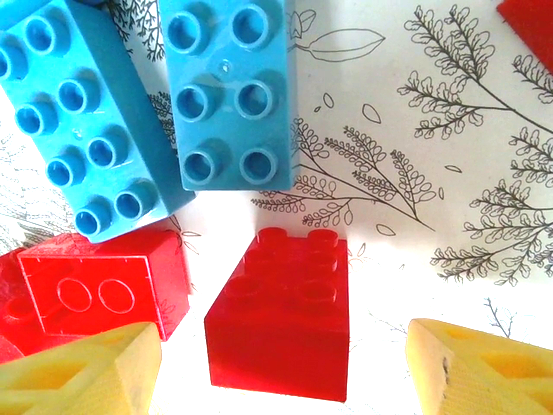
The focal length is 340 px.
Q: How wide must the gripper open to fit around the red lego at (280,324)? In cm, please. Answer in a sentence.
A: It measures about 3.1 cm.
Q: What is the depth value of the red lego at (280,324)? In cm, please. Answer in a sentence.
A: The red lego at (280,324) sits about 7.1 cm away.
